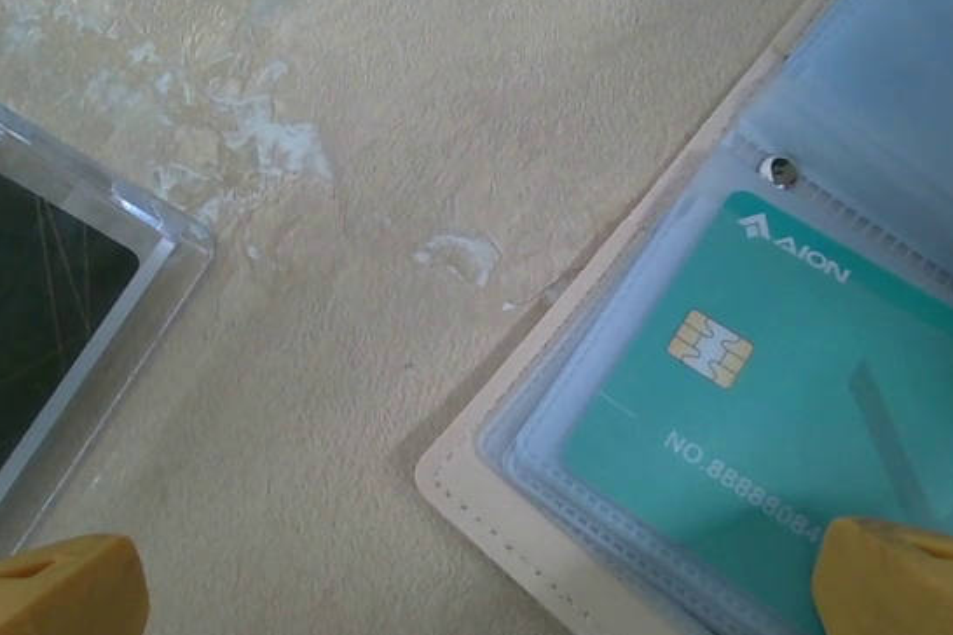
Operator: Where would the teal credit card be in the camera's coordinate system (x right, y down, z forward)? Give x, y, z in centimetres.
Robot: 4.9, 1.2, 10.2
